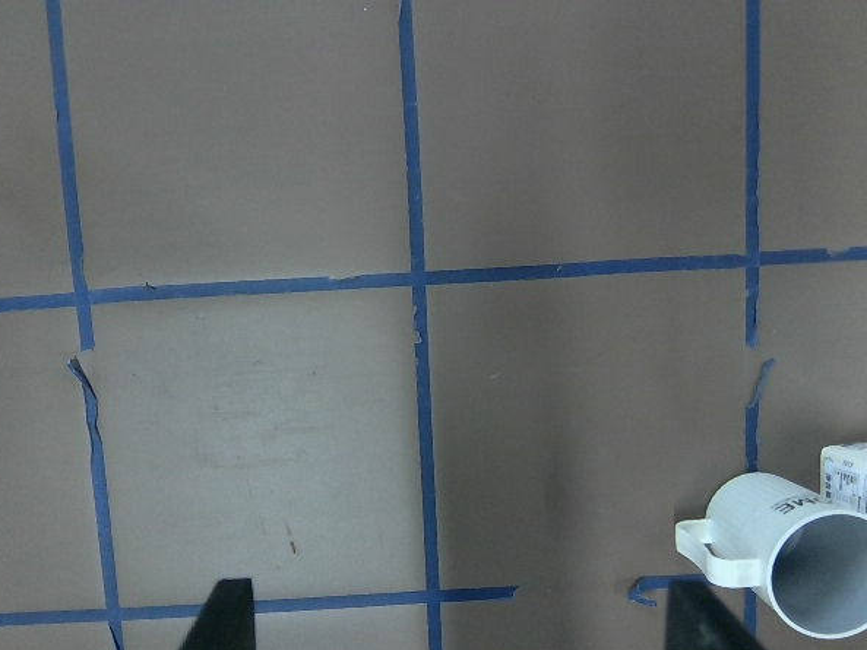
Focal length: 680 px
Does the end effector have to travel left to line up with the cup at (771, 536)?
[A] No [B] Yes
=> A
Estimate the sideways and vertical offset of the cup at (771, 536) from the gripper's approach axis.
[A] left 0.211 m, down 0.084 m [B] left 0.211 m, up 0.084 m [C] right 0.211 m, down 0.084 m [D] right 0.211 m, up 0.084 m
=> C
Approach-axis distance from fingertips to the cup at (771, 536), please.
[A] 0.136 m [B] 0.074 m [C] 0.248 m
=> C
